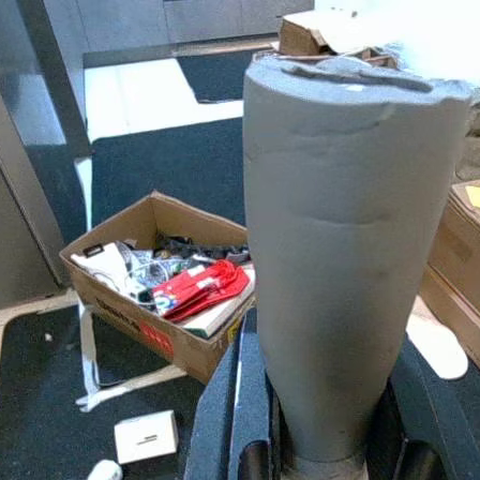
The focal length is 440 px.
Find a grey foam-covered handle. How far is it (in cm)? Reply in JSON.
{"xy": [336, 249], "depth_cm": 5.7}
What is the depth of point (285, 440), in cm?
7.8
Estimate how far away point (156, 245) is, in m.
1.230
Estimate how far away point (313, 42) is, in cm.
128.3
